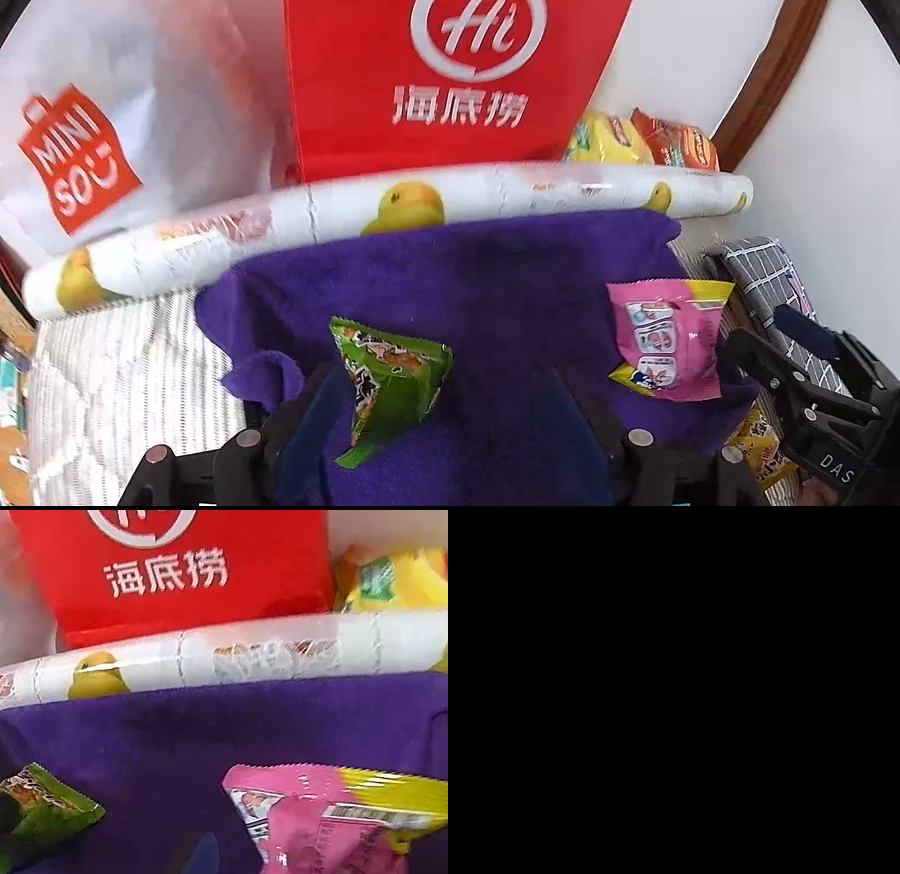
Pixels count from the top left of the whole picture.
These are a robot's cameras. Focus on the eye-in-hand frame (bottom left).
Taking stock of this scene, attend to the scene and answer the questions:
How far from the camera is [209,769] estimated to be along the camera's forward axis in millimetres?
256

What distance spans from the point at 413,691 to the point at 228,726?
11.4cm

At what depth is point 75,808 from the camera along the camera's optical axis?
0.805ft

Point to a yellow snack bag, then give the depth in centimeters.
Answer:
[433,577], 28.3 centimeters

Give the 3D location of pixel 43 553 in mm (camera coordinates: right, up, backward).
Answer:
(-143, 103, -290)

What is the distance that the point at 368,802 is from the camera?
141 millimetres

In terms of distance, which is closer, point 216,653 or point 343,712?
point 343,712

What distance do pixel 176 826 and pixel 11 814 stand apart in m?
0.10

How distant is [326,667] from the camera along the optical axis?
24.5 centimetres

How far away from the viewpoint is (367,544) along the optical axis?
34.0 centimetres

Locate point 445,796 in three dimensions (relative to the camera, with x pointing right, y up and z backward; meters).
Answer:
(0.078, -0.037, -0.131)

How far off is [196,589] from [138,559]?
4.8cm

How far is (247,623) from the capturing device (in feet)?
0.87

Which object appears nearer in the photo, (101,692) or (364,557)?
(101,692)

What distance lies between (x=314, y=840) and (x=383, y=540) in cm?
30.0

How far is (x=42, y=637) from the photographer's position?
36.4 centimetres

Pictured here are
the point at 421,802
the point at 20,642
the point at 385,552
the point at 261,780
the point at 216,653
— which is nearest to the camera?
the point at 421,802

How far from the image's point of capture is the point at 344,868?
0.13 metres
